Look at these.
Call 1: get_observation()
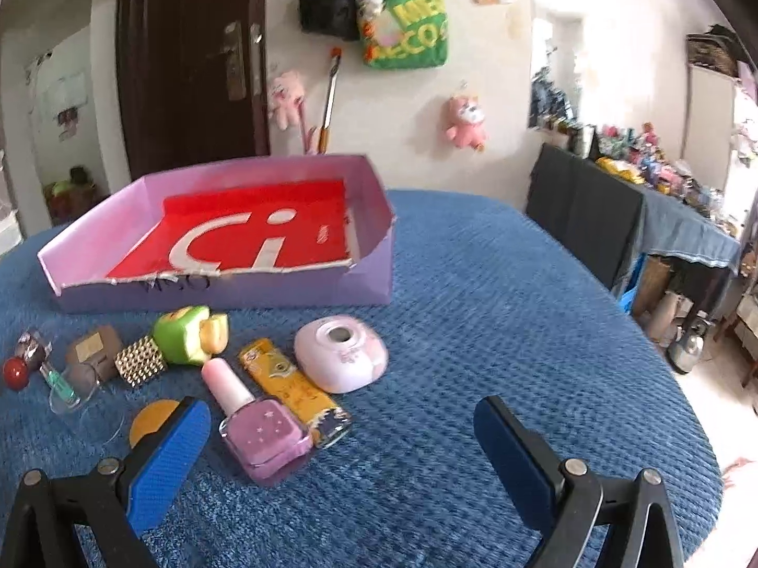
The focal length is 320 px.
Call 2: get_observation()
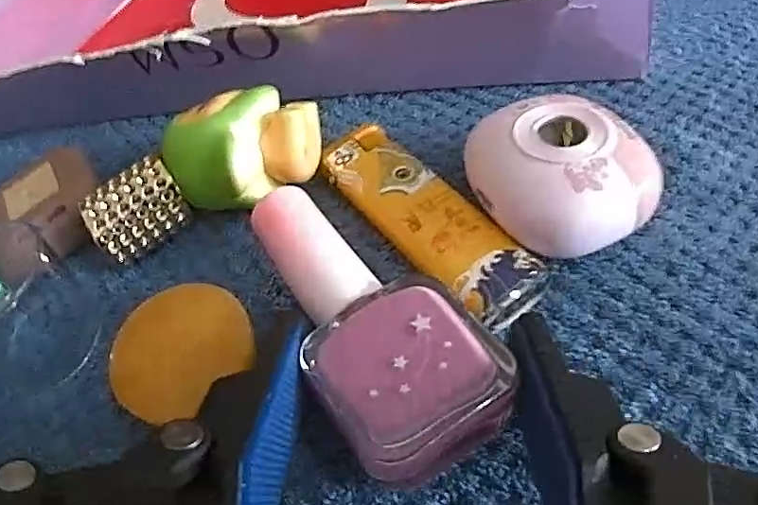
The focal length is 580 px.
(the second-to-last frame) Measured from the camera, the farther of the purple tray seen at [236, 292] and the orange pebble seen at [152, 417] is the purple tray.
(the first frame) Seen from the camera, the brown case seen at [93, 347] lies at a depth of 6.9 inches.
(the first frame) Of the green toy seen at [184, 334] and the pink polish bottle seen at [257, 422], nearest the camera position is the pink polish bottle.
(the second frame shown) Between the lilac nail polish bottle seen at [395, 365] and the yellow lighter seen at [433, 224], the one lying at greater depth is the yellow lighter.
